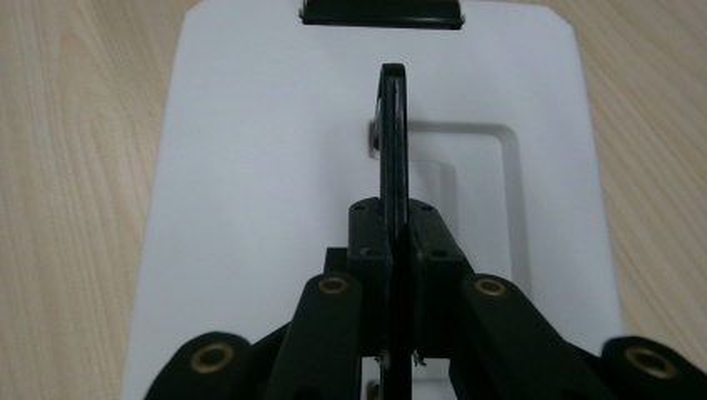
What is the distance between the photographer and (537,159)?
13.7 centimetres

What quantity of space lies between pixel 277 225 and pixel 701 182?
0.20 meters

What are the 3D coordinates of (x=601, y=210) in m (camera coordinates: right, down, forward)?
(0.096, 0.004, 0.140)

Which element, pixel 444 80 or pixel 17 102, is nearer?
pixel 444 80

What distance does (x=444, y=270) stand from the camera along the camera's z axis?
74mm

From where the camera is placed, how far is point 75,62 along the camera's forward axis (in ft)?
0.60

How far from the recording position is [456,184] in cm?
13.4

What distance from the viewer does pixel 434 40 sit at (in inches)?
5.97

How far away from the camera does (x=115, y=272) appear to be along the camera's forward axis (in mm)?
160

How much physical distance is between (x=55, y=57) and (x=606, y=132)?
0.28 metres

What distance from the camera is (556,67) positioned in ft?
0.49

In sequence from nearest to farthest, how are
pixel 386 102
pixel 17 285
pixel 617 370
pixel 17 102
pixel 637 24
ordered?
pixel 617 370 < pixel 386 102 < pixel 17 285 < pixel 17 102 < pixel 637 24

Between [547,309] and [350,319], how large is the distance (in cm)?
8.1

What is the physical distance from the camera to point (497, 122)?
0.453ft

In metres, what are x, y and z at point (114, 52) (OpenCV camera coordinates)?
(-0.123, -0.076, 0.186)

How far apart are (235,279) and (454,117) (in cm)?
9.7

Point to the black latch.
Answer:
[381, 12]

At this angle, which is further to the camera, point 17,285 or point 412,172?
point 17,285
